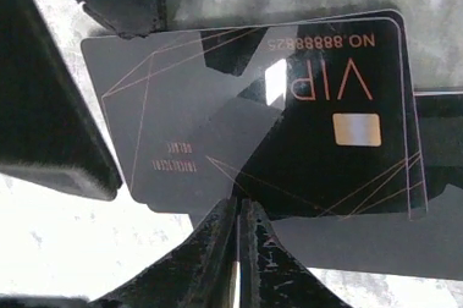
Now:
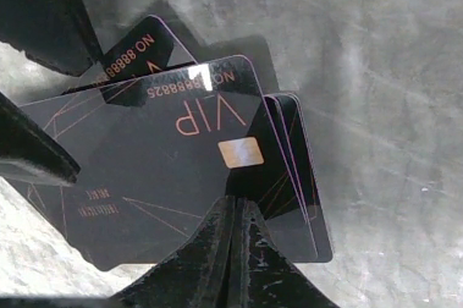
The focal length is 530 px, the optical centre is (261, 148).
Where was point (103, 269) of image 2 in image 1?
hidden
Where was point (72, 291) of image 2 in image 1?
hidden
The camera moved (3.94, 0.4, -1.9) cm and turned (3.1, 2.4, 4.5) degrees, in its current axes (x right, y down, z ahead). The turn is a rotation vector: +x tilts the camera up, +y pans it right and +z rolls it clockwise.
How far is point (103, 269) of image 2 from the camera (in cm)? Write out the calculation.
Match in image 1: hidden, so can't triangulate
Depth: about 18.3 cm
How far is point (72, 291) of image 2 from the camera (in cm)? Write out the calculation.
Match in image 1: hidden, so can't triangulate
Depth: about 20.2 cm
